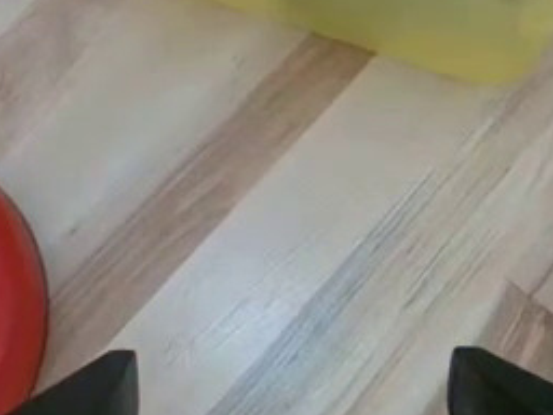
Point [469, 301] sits 24 centimeters from the camera.
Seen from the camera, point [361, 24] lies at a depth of 26 centimeters.
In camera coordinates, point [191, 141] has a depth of 27 centimeters.
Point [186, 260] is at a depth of 26 centimeters.
